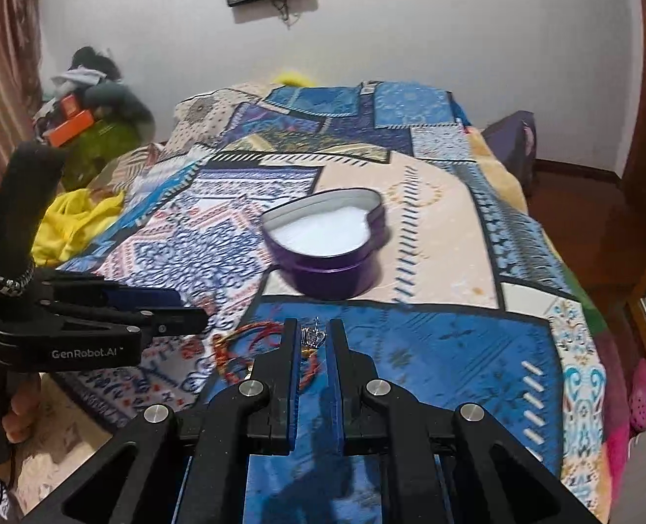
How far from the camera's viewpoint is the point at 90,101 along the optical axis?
1117 millimetres

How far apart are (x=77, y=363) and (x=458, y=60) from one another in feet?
5.279

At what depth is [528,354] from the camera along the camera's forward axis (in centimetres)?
14.3

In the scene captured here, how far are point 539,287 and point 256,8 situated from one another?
157.0 centimetres

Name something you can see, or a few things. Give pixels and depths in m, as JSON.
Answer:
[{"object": "small silver charm", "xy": [314, 337], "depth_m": 0.181}]

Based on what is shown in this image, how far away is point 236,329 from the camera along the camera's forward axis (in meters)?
0.198

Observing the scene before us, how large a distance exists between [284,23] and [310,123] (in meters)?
0.895

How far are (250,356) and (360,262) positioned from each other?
0.090m

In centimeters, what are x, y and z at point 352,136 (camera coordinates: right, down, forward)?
(7.0, -28.3, 64.7)

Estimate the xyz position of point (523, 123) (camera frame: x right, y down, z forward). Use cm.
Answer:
(91.5, -61.1, 104.4)

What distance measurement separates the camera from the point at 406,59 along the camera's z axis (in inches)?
45.62

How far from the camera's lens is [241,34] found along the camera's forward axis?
45.28 inches

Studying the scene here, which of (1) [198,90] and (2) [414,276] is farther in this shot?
(1) [198,90]

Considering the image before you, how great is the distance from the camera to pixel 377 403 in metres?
0.075

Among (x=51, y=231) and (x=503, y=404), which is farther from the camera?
(x=51, y=231)

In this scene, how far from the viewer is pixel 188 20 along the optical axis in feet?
3.558

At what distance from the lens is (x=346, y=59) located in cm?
120.9

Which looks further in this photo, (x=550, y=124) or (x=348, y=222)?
(x=550, y=124)
